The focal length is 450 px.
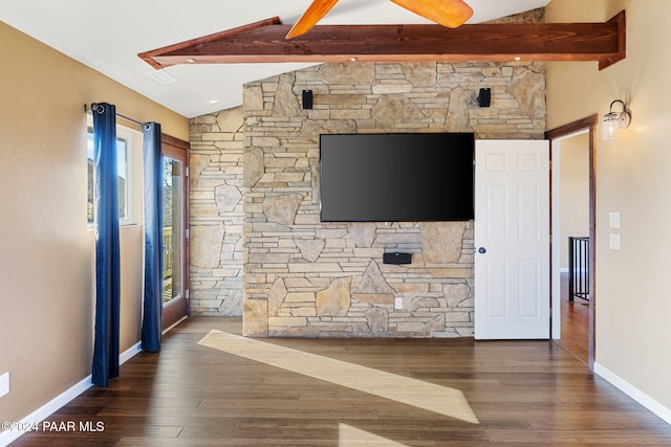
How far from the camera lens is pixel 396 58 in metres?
3.39

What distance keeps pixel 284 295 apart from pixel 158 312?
4.06 feet

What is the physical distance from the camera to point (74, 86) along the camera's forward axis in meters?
3.28

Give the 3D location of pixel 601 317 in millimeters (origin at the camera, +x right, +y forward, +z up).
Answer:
(2165, 3646, -769)

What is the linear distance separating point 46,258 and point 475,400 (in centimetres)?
307

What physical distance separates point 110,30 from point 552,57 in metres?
3.19

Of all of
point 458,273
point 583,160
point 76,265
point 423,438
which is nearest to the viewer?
point 423,438

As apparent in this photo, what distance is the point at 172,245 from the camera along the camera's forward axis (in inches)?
211

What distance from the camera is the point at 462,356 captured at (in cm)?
409

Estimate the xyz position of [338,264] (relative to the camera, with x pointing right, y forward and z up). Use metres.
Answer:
(0.03, 4.71, -0.43)

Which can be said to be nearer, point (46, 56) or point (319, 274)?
point (46, 56)

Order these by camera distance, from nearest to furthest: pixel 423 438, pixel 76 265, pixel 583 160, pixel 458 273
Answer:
pixel 423 438, pixel 76 265, pixel 458 273, pixel 583 160

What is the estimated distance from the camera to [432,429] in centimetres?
274

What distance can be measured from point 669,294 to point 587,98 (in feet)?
5.95

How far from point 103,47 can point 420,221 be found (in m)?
3.16

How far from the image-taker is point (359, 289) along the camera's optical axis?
4703 mm

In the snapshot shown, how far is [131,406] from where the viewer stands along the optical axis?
308cm

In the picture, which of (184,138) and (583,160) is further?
(583,160)

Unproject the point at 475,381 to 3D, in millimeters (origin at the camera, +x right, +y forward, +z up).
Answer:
(1091, 3488, -1234)

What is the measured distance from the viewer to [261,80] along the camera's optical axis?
4672mm

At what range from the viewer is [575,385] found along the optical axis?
3.42 metres

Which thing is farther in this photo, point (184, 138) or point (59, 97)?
point (184, 138)

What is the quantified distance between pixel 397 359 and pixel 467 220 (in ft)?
5.26
